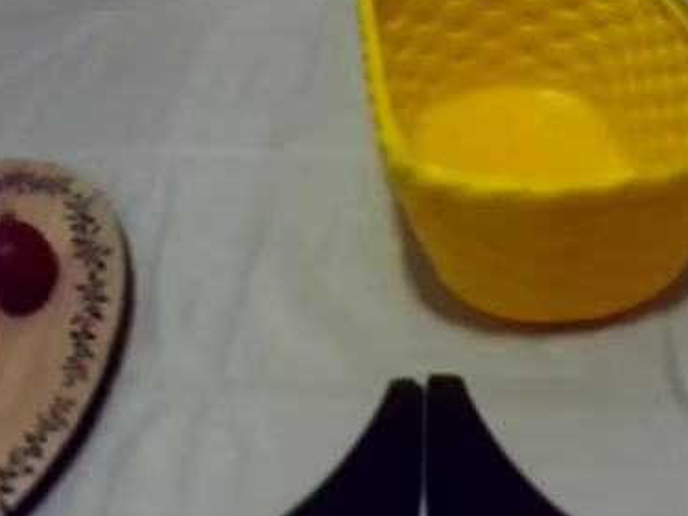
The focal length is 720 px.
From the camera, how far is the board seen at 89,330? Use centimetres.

37.1 centimetres

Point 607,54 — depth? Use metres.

0.416 metres

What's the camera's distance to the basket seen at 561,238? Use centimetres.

28.0 centimetres

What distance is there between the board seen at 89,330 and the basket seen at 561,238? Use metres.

0.248 metres

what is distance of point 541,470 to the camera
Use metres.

0.295 metres

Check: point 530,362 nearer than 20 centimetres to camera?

no

